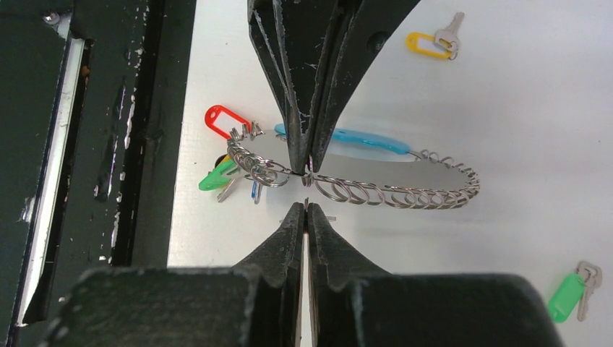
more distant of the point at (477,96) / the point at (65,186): point at (477,96)
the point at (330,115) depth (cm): 13.5
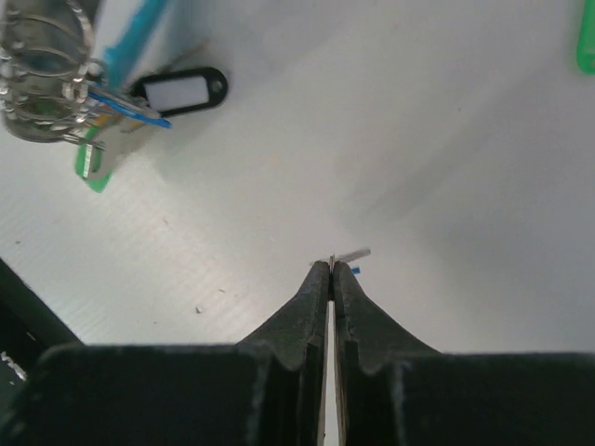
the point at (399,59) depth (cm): 21.4
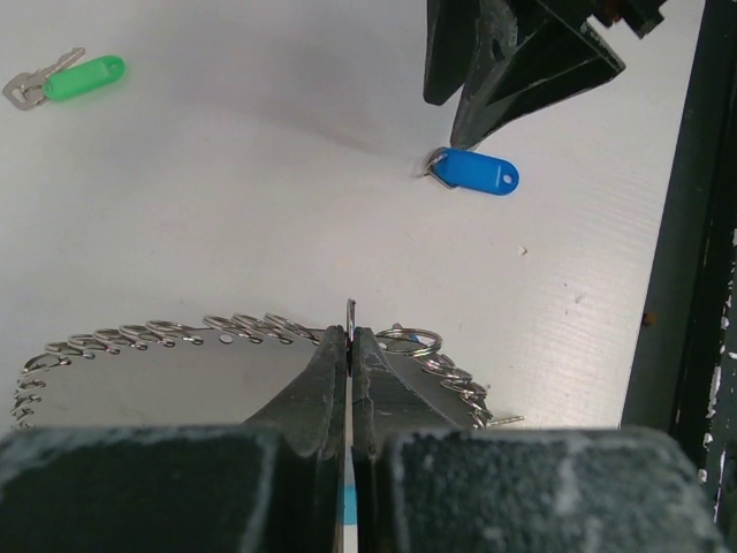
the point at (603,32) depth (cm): 32.4
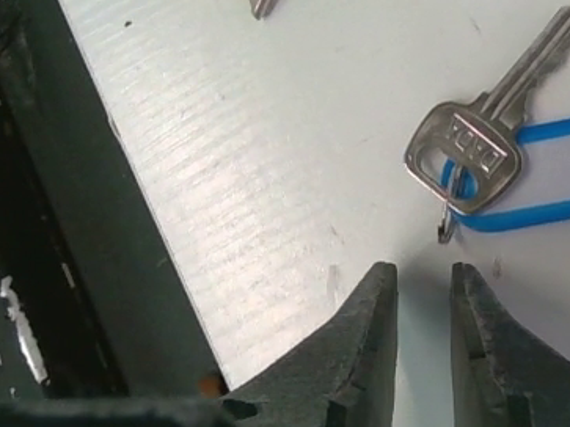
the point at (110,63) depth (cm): 18.1
